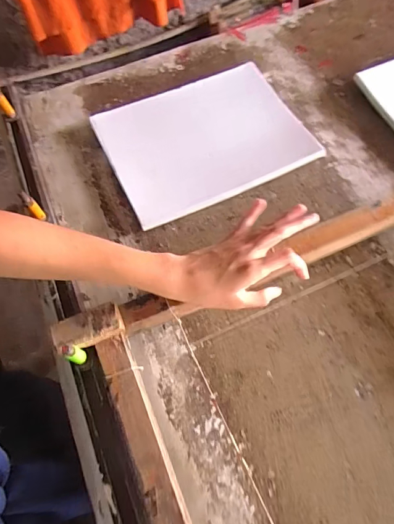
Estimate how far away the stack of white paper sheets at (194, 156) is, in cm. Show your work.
Edge pixels: (115, 176), (286, 105)
Real size ≈ 26.7 cm
Size in the image = √((286 − 115)² + (176 − 105)²) = 185 px
Focal length ≈ 370 px
Distance from the camera = focal length × real size / size in the image = 370 × 26.7 / 185 = 53.4 cm
